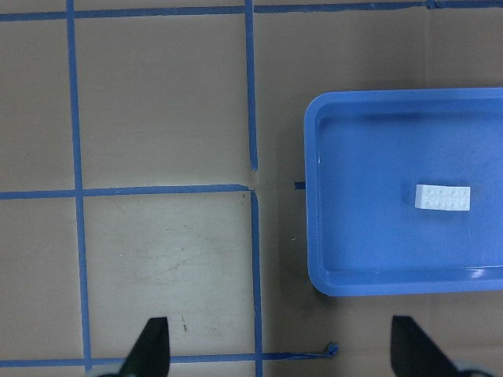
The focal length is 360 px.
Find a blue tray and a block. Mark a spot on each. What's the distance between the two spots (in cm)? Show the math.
Blue tray: at (376, 144), depth ~ 49.9 cm
Block: at (444, 198), depth ~ 48.4 cm
Offset across the image ~ 11.3 cm
Depth offset = 49.9 - 48.4 = 1.5 cm
Straight-line distance = sqrt(offset across the image**2 + depth offset**2) = sqrt(11.3**2 + 1.5**2) = 11.4 cm
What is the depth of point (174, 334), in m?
0.511
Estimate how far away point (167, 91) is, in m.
0.496
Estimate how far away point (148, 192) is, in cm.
50.2
